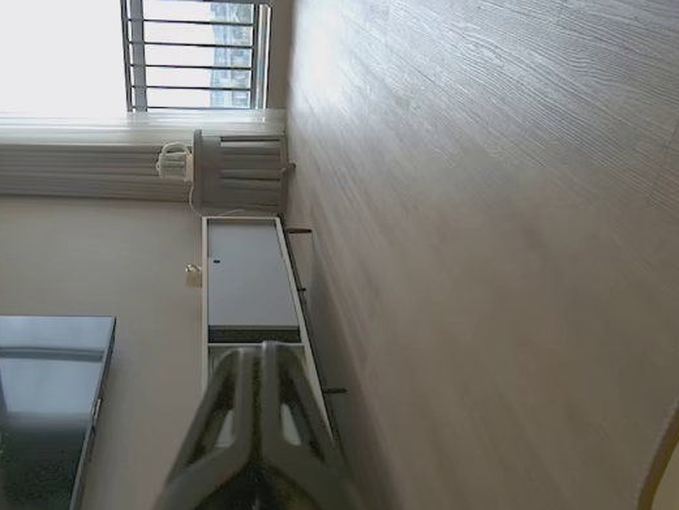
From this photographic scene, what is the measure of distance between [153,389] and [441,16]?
149.9cm

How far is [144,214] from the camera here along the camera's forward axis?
3.248 m

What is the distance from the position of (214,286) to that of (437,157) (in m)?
1.059

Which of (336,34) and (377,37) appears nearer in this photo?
(377,37)

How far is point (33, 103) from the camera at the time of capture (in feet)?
11.964

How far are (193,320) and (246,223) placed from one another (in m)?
0.448

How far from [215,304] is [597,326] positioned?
141.5 cm

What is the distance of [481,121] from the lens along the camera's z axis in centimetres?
116.6

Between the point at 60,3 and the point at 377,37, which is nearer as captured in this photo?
the point at 377,37

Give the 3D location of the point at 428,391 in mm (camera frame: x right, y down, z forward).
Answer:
(191, 300, 1441)

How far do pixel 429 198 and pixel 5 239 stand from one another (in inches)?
96.76

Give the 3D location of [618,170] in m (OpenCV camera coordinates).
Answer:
(0.326, -0.100, 0.804)

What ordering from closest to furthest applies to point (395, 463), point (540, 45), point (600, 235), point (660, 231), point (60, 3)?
1. point (660, 231)
2. point (600, 235)
3. point (540, 45)
4. point (395, 463)
5. point (60, 3)

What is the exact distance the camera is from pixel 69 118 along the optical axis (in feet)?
11.755

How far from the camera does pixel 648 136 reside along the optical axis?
749mm

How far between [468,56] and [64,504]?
58.19 inches

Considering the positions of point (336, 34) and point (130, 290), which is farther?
point (130, 290)

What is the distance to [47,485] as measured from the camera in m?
1.678

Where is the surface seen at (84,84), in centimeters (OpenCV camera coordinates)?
(-150.6, -101.4, 362.1)

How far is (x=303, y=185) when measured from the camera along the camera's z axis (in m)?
2.921

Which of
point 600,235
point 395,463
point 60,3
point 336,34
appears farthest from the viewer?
point 60,3

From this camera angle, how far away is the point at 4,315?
8.093 feet

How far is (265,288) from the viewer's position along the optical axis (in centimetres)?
217.6
